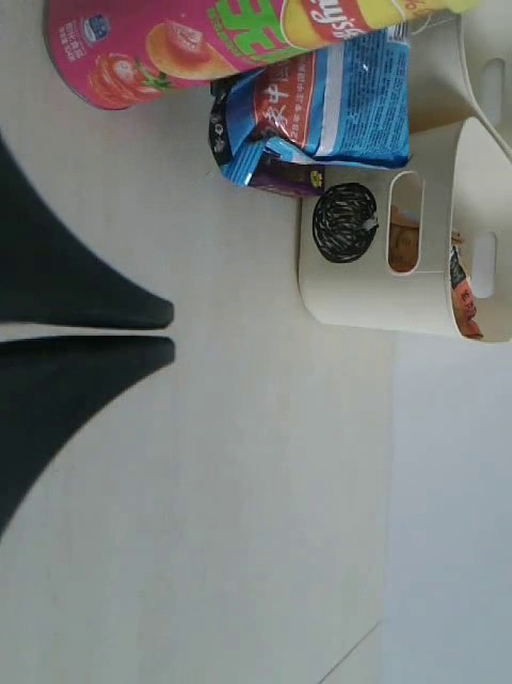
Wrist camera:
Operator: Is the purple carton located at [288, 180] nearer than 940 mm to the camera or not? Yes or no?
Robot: Yes.
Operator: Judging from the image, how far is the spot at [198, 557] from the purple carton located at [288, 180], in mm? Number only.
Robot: 291
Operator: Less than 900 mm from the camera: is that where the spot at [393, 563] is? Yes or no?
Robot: Yes.
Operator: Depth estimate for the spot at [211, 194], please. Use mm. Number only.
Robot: 383
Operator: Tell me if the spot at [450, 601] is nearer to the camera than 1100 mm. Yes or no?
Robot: Yes.
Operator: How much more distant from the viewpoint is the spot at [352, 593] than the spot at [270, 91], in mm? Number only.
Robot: 325
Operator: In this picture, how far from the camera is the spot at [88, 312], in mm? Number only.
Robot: 81
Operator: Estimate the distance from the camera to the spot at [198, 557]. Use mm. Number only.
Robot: 385
